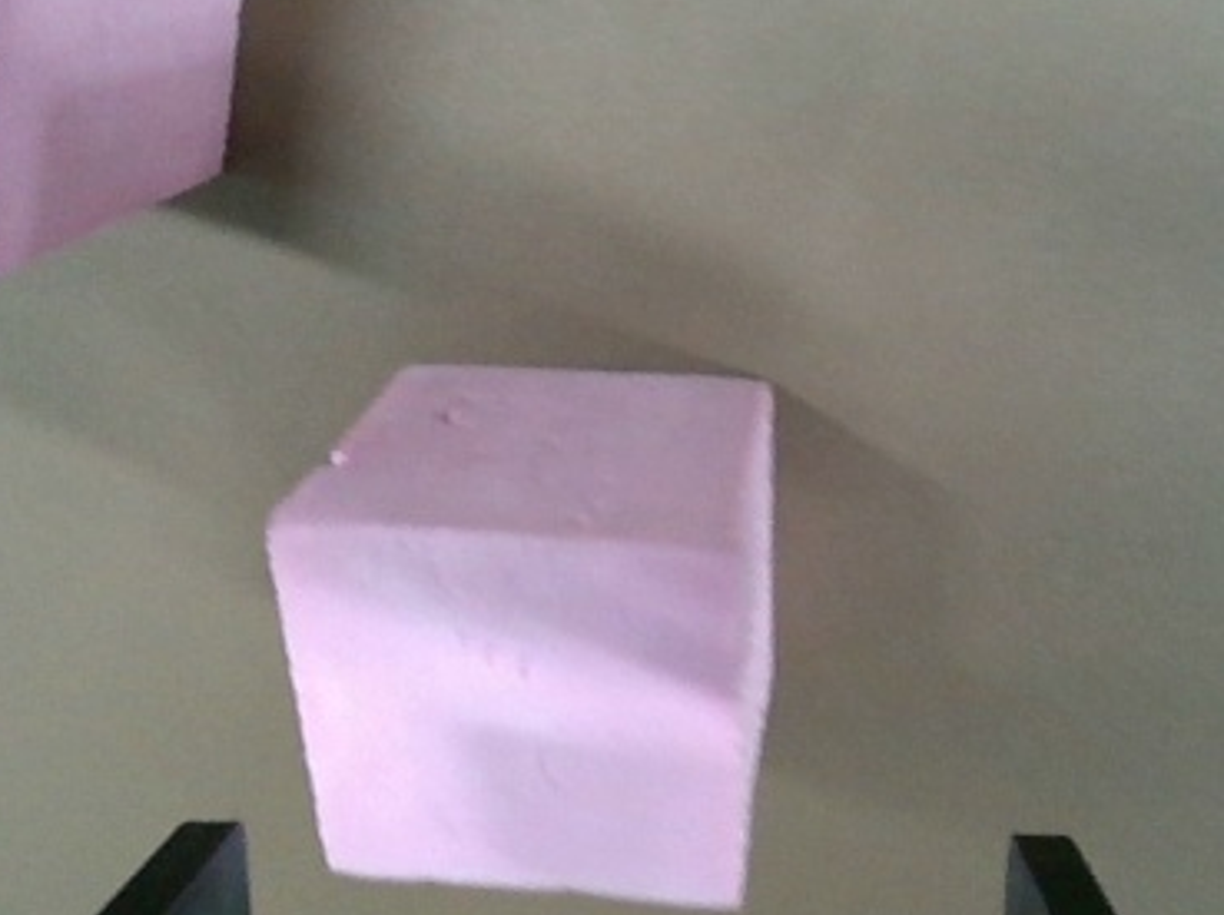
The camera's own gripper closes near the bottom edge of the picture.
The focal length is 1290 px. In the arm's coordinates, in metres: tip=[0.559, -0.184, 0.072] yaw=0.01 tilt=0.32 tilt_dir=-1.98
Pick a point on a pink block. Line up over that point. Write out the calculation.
Pink block: at (539, 641)
Where the gripper would land: (650, 816)
Gap right in the picture ≈ -0.014 m
Gap up in the picture ≈ 0.027 m
Picture right, in the arm's axes = (cos(yaw), sin(yaw)) = (cos(0.01), sin(0.01)) = (1.000, 0.010)
Picture up, in the arm's axes = (-sin(yaw), cos(yaw)) = (-0.010, 1.000)
Move = gap right × picture right + gap up × picture up = -0.014 × (1.000, 0.010) + 0.027 × (-0.010, 1.000) = (-0.014, 0.027) m
Target = tip + move = (0.559, -0.184) + (-0.014, 0.027) = (0.545, -0.157) m
Distance to move = √((-0.014)² + 0.027²) = 0.030 m
Lined up before moving (within 0.02 m)? 0.030 ≥ 0.02, so no
